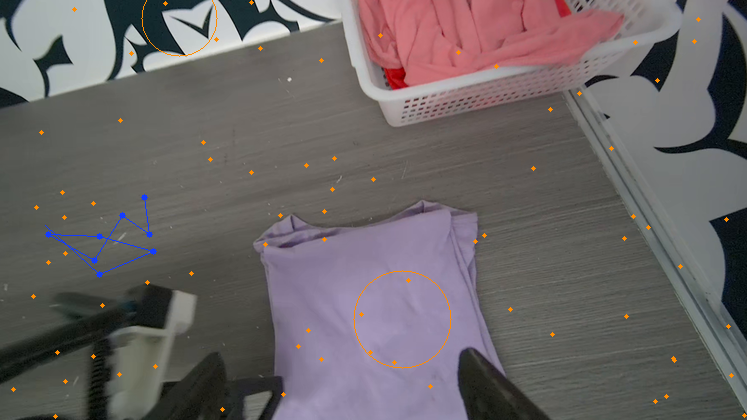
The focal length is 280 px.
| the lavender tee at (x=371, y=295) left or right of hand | right |
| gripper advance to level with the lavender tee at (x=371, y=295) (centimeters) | 19.1 |
